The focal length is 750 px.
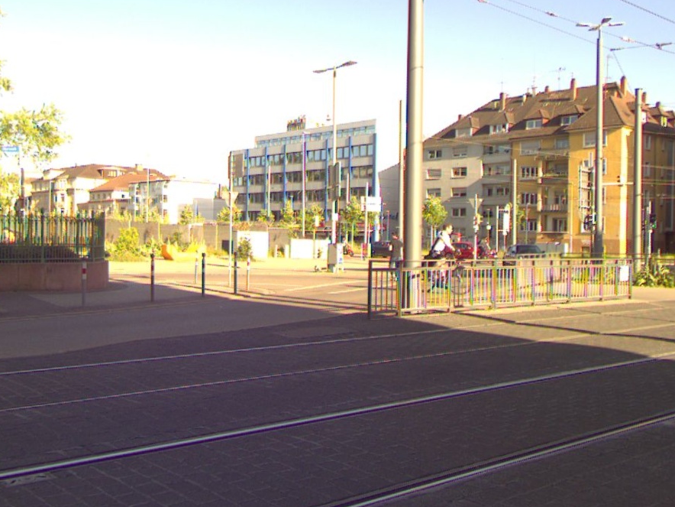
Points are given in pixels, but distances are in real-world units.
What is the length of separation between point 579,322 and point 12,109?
52.3 m

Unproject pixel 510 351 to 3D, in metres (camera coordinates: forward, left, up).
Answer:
(9.42, -1.96, -1.09)

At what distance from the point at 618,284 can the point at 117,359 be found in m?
17.6

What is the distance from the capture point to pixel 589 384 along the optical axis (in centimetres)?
768

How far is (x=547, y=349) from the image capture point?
31.8 feet

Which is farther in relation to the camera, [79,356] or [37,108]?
[37,108]

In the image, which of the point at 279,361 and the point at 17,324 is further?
the point at 17,324

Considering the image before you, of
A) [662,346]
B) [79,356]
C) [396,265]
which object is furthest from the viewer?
[396,265]

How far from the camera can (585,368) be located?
28.1ft

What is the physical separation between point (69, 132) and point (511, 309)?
2009 inches

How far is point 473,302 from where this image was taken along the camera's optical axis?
15.6m

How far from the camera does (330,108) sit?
33.9 metres

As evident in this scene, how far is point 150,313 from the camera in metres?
12.9

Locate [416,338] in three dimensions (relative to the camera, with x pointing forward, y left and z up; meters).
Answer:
(10.33, -0.98, -1.07)

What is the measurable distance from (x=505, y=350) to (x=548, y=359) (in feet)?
1.66

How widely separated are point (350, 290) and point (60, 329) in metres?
9.41

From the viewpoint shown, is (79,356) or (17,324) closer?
(79,356)

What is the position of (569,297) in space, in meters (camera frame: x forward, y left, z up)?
(17.59, -4.88, -0.89)

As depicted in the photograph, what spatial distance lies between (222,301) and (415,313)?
406cm

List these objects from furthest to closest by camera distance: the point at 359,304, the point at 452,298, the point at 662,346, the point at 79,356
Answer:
the point at 452,298 → the point at 359,304 → the point at 662,346 → the point at 79,356

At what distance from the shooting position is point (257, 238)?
56161mm

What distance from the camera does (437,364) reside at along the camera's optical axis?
8.32m

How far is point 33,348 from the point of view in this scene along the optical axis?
825 cm
